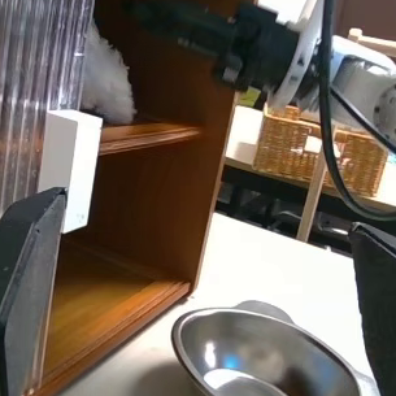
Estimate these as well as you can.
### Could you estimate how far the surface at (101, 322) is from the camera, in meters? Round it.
0.41

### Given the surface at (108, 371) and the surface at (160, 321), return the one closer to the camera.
surface at (108, 371)

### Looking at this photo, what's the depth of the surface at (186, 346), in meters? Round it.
0.38

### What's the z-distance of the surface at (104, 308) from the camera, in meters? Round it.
0.43

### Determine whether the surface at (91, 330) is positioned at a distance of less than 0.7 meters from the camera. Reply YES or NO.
YES

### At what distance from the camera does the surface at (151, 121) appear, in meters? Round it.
0.42

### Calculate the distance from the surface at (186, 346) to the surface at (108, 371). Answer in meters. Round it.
0.06

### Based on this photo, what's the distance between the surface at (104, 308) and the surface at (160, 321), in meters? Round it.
0.06

